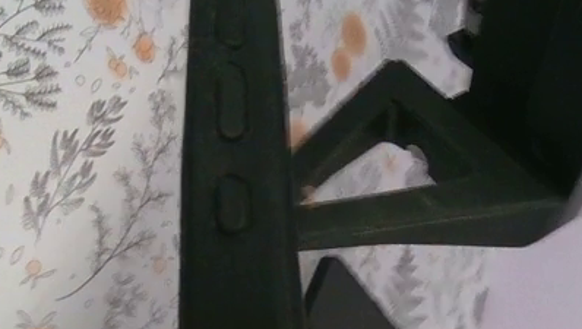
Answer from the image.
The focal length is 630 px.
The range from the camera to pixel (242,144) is 6.7 centimeters.
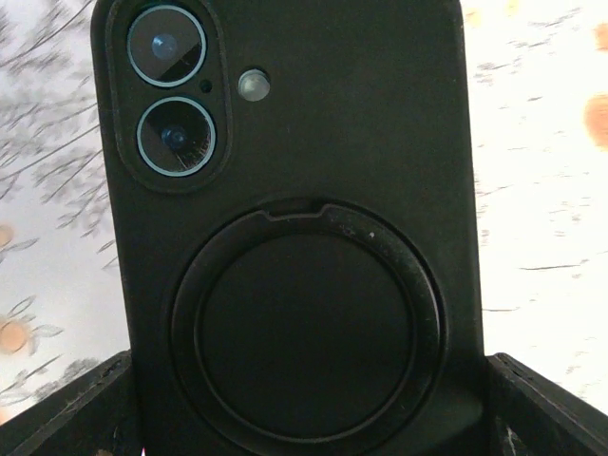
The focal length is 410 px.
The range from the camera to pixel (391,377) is 8.2 centimeters.
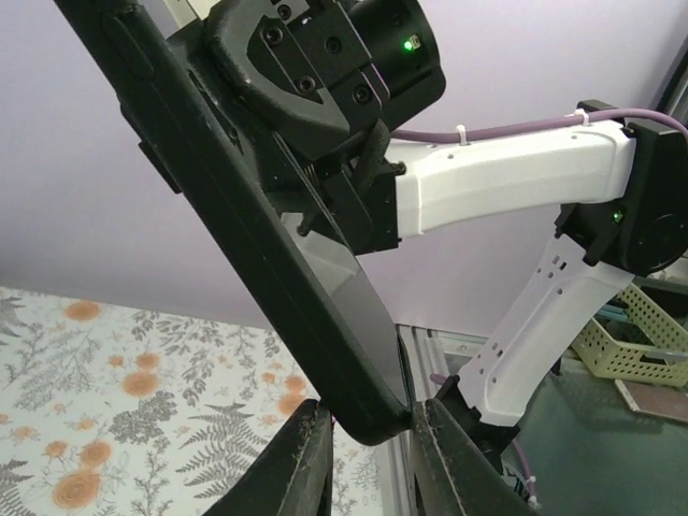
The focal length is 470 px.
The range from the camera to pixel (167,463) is 51.3 centimeters.
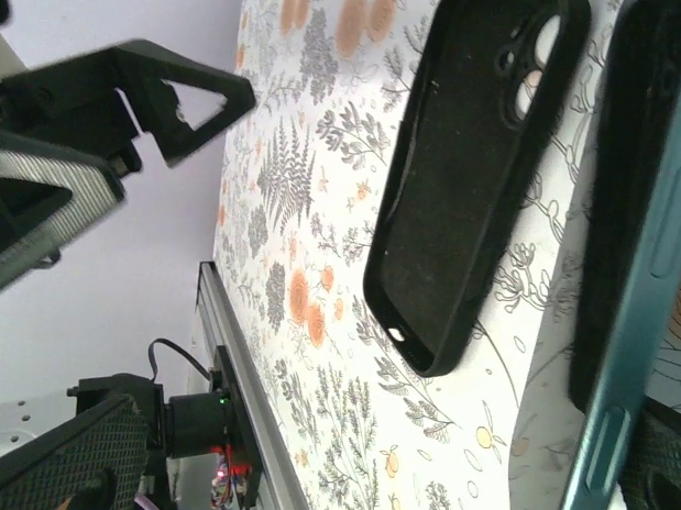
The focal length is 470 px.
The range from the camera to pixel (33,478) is 6.9 centimeters.
